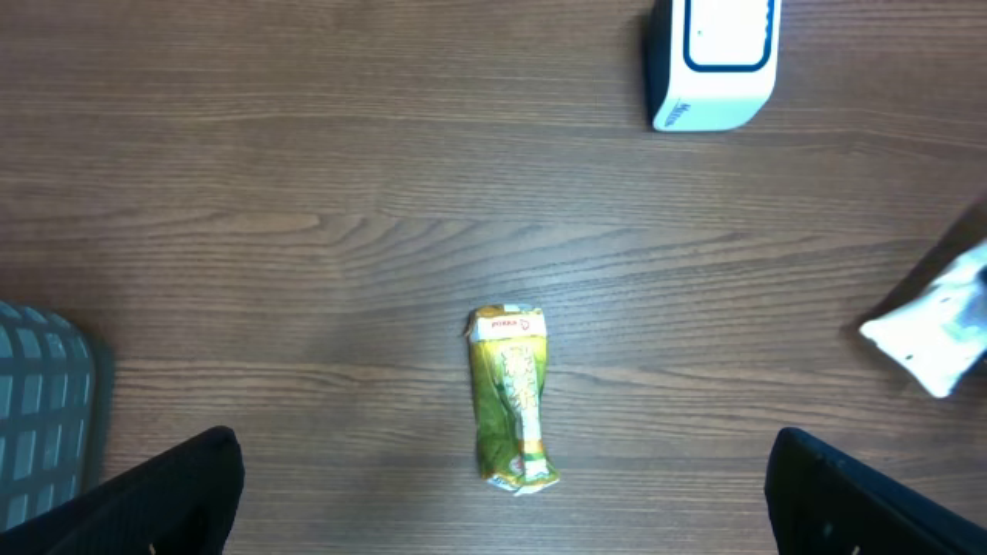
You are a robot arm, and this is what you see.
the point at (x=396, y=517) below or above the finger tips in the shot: below
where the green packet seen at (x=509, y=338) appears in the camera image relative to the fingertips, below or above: above
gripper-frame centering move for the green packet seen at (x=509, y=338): right: 10 mm and down: 130 mm
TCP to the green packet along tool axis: 243 mm
